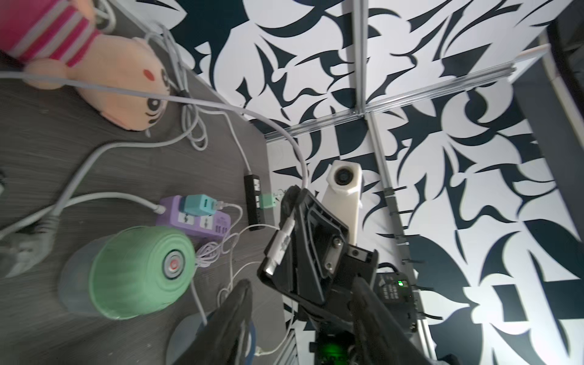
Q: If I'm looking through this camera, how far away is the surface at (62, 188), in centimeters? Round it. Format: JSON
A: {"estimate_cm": 23}
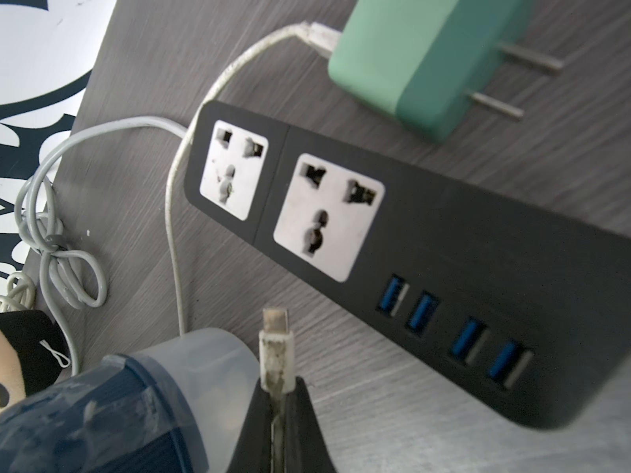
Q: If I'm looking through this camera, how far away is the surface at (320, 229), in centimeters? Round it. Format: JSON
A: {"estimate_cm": 10}
